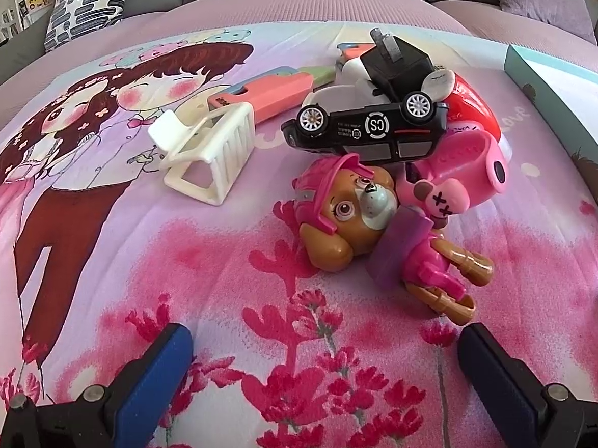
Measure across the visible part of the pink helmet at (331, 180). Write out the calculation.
Real size ≈ 3.0 cm
Endpoints: (301, 223), (350, 154)
Apparent size = √((350 - 301)² + (223 - 154)²) = 85 px
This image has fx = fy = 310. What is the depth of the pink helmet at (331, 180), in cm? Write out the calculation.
Depth = focal length · real size / apparent size = 310 · 3.0 / 85 = 10.9 cm
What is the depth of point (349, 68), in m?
0.196
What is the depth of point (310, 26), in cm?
31.9
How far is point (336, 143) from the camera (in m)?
0.123
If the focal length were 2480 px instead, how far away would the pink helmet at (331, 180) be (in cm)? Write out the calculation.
Depth = focal length · real size / apparent size = 2480 · 3.0 / 85 = 87.5 cm
